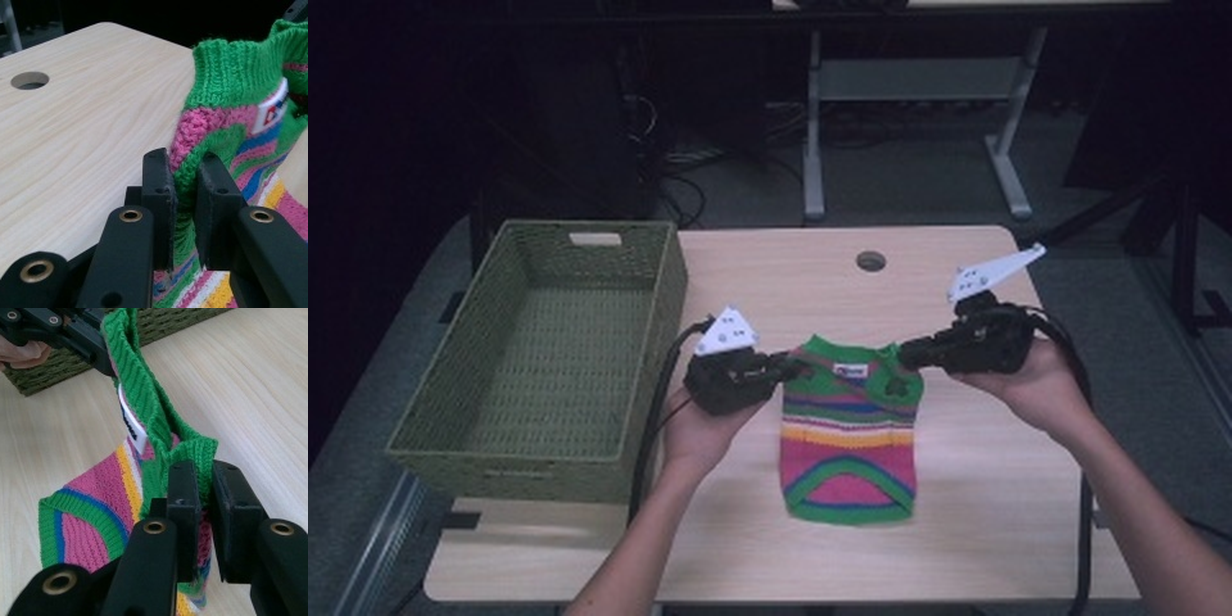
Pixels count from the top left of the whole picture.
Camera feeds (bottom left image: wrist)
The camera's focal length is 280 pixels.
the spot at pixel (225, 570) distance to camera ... 7.6cm
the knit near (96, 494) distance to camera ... 27.6cm
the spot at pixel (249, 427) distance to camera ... 28.7cm
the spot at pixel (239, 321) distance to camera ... 37.9cm
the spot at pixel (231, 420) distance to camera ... 29.7cm
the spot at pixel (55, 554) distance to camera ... 25.4cm
